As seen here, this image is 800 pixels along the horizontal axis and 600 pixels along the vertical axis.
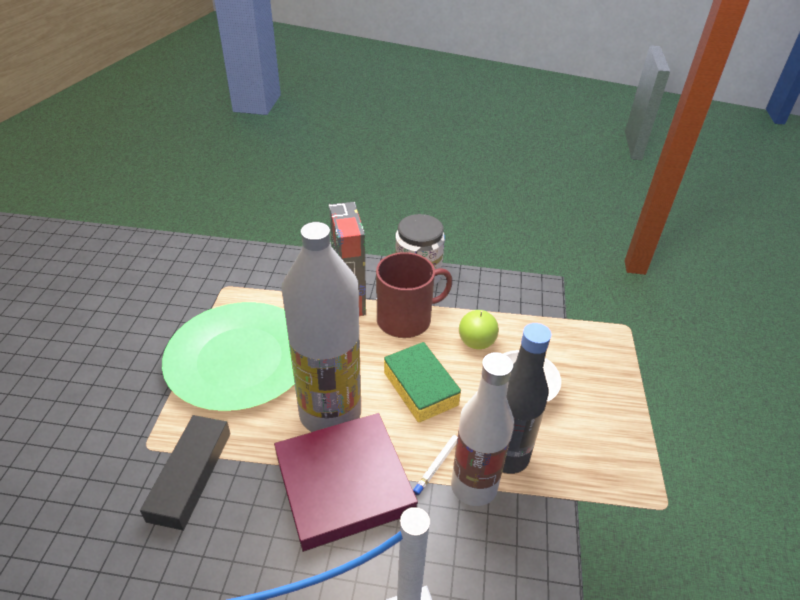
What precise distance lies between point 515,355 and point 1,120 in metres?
2.98

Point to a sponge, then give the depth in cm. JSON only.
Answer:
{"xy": [421, 381], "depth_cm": 88.0}

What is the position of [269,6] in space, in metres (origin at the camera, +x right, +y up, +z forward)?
(-0.600, 1.349, 2.892)

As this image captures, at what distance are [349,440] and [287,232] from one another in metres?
1.64

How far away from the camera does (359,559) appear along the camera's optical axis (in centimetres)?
51.8

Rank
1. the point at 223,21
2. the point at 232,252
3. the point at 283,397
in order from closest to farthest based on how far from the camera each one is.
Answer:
1. the point at 283,397
2. the point at 232,252
3. the point at 223,21

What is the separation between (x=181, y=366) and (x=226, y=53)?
2338mm

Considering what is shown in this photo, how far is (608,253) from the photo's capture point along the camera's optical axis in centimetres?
230.7

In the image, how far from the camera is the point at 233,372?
3.033ft

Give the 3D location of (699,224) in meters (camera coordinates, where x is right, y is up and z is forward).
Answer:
(1.169, 0.295, 2.456)

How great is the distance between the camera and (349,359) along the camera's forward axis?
76.9cm

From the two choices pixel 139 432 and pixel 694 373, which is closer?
pixel 139 432

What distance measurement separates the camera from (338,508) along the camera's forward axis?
2.439 ft

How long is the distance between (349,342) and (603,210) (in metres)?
2.01

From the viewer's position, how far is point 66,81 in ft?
10.49

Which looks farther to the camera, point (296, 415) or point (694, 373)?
point (694, 373)

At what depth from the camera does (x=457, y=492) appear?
78.1cm

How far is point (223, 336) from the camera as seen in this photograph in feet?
3.21
